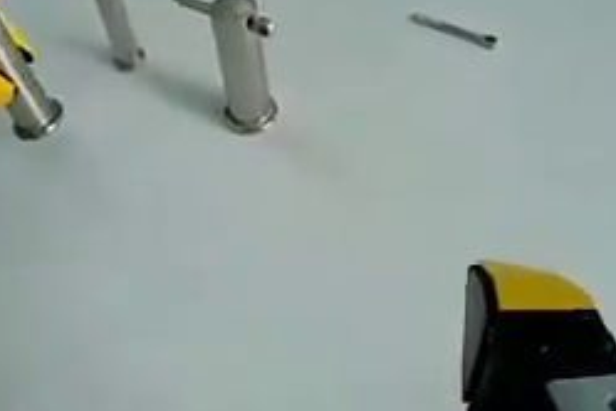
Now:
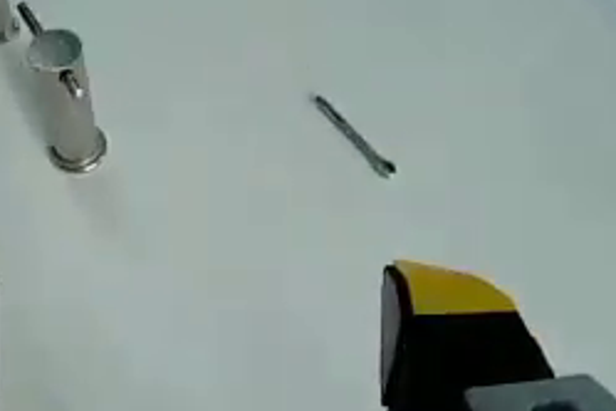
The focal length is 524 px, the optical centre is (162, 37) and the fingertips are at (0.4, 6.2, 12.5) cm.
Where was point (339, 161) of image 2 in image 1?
[453, 52]
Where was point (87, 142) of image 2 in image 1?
[261, 104]
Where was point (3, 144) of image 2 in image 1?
[180, 135]
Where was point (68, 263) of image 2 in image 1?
[289, 196]
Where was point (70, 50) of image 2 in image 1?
[242, 2]
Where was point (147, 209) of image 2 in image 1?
[331, 134]
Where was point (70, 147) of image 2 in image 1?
[248, 109]
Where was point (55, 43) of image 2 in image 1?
[226, 2]
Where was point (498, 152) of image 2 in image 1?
[560, 5]
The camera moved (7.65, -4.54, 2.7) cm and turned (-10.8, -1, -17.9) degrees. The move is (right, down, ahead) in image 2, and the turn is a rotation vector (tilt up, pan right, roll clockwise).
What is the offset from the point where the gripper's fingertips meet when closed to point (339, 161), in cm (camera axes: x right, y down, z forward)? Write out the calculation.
In image 1: (453, 52)
Lens distortion: too large to triangulate
Depth by eye ~ 21.6 cm
Right of the camera ~ 7.7 cm
Down from the camera ~ 5.4 cm
From the fingertips = (right, down, depth) - fingertips = (7.7, 5.4, 21.6) - (0.4, 6.2, 12.5) = (7.3, -0.8, 9.1) cm
Between the fingers? no
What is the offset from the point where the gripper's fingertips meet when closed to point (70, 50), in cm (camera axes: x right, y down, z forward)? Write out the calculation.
In image 1: (242, 2)
Lens distortion: small
With the camera's turn undone = (242, 2) rotated by (10.8, 1, 17.9) degrees = (276, -69)
Disparity in x = 276 - 70 = 206 px
Pixels from centre = 276 - 162 = 114 px
Depth = (focal length * move right - pixels from centre * move ahead) / disparity = (524 * 7.65 - 114 * 2.7) / 206 = (4008.6 - 307.8) / 206 = 3700.8 / 206 = 18.0 cm
Right of the camera = (x - centre x) * depth / focal length = (70 - 162) * 18.0 / 524 = -3.2 cm
Down from the camera = (y - centre y) * depth / focal length = (50 - 37) * 18.0 / 524 = 0.4 cm
From the fingertips = (right, down, depth) - fingertips = (-3.2, 0.4, 18.0) - (0.4, 6.2, 12.5) = (-3.6, -5.8, 5.5) cm
Between the fingers? no
